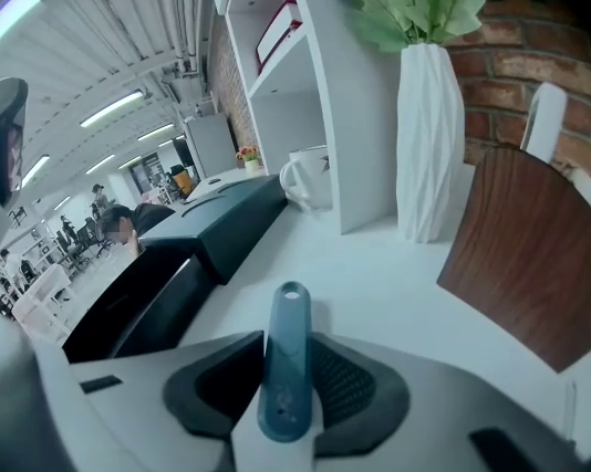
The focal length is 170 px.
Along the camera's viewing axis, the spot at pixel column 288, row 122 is 0.373m out.
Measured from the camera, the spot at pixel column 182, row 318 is 0.133m away.
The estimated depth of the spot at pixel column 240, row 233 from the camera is 0.211m.
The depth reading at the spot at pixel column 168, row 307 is 0.121m.
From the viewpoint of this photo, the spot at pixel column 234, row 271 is 0.196m away.
